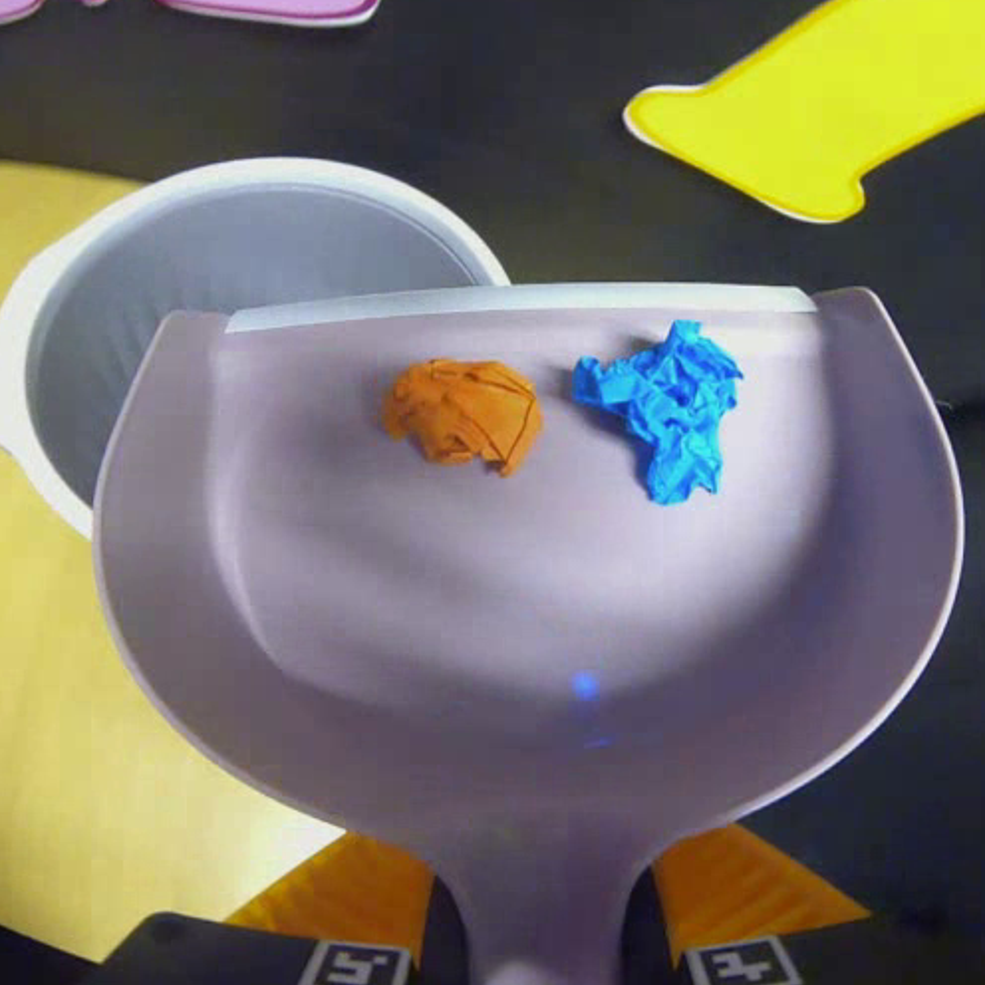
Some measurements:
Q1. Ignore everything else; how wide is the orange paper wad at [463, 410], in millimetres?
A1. 42 mm

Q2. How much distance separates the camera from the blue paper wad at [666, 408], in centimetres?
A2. 15.7 cm

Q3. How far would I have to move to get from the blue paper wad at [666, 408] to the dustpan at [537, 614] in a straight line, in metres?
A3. 0.068 m

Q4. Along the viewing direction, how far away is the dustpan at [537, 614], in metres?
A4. 0.161 m

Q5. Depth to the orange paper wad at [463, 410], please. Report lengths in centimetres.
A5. 15.8 cm

